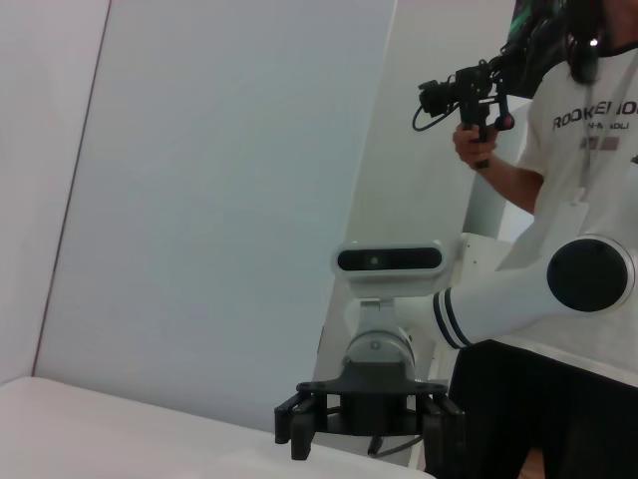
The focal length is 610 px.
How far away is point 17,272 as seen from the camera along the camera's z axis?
0.755 m

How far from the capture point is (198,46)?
2.743 ft

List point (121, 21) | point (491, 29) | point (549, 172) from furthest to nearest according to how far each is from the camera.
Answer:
point (491, 29), point (549, 172), point (121, 21)

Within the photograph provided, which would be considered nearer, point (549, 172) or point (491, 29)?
point (549, 172)

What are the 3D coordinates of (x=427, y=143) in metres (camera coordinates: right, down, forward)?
(0.335, -0.291, 1.780)

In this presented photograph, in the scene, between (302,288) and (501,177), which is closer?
(302,288)

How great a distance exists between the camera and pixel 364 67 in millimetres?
845

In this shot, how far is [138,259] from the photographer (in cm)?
84.1

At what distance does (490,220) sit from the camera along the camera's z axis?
198.6cm

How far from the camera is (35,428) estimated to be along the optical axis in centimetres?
70.0

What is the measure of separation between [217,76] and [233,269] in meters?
0.267

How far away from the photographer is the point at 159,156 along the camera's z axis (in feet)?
2.743

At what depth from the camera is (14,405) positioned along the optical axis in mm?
750

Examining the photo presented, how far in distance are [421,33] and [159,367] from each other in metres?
1.327

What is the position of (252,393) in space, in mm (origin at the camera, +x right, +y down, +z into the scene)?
(-83, 211, 849)

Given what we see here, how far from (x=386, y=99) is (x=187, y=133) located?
1054 mm

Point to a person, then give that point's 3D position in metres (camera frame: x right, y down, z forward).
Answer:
(578, 149), at (0.459, -0.161, 1.057)

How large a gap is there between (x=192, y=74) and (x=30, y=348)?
43.2 cm
